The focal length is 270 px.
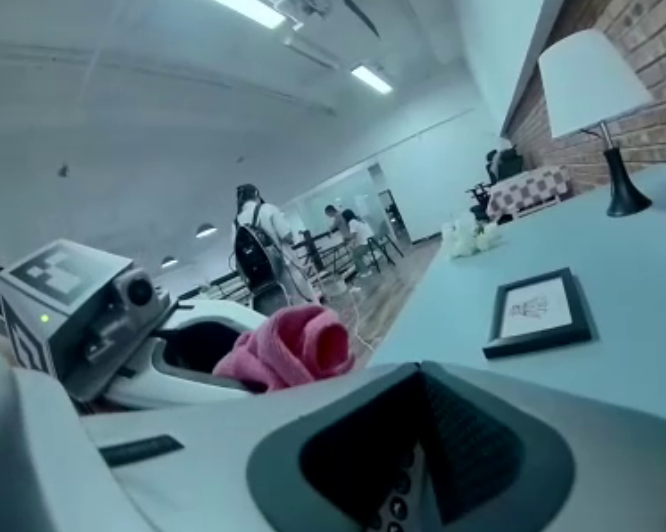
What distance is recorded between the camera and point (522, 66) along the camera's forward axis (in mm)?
942

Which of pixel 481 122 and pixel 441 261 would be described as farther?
pixel 481 122

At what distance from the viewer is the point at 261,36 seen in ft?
7.998

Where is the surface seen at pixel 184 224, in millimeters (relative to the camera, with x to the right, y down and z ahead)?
(-2934, -736, 5309)

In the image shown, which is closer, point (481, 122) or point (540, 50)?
point (540, 50)

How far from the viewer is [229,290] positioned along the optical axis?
3.440 m

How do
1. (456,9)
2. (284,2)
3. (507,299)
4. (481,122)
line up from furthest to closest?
(481,122) > (456,9) > (284,2) > (507,299)

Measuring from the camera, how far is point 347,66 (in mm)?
2811

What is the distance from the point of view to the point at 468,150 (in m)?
3.841

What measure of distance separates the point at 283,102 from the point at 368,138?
64.91 inches

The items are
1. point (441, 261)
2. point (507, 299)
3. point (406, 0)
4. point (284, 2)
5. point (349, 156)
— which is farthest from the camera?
point (349, 156)

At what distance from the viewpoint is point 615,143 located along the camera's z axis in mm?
576

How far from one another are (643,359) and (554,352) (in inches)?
3.29

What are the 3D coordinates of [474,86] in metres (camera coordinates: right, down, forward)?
(2.190, -3.033, 3.432)

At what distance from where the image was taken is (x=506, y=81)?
4.595ft

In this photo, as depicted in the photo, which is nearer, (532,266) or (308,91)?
(532,266)

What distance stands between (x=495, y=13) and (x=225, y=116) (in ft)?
13.155

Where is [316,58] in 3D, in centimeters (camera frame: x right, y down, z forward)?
(-31.2, -215.4, 243.0)

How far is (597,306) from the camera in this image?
0.648ft

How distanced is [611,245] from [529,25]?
105.6 centimetres

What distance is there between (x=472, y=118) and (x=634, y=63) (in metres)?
4.132

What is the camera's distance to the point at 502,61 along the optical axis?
123.3 cm

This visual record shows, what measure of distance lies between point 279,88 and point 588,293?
4450 millimetres
